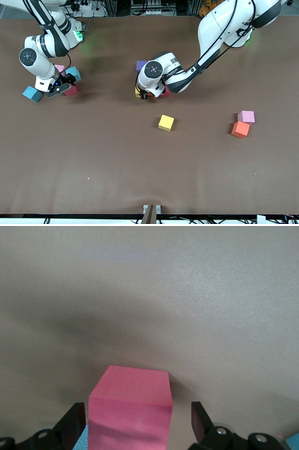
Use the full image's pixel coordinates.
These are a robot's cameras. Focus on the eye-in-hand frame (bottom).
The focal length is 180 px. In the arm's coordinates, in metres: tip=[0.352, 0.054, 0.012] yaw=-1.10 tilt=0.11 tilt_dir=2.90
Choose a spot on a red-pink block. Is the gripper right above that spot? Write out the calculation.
Red-pink block: pixel (130, 410)
Spot straight below the gripper: (138, 404)
Offset right in the picture ≈ 0.001 m
Offset up in the picture ≈ 0.020 m (measured in the arm's xy plane; from this camera angle, the point appears below the landing spot)
Picture right, in the arm's axes = (cos(yaw), sin(yaw)) = (cos(-1.10), sin(-1.10)) = (0.454, -0.891)
Picture up, in the arm's axes = (-sin(yaw), cos(yaw)) = (0.891, 0.454)
Move = offset right × picture right + offset up × picture up = 0.001 × (0.454, -0.891) + 0.020 × (0.891, 0.454) = (0.018, 0.008) m
New position = tip + move = (0.352, 0.054) + (0.018, 0.008) = (0.370, 0.062) m
Distance to move = √(0.018² + 0.008²) = 0.01970 m
Lined up (within 0.02 m)? 0.01970 < 0.02, so yes
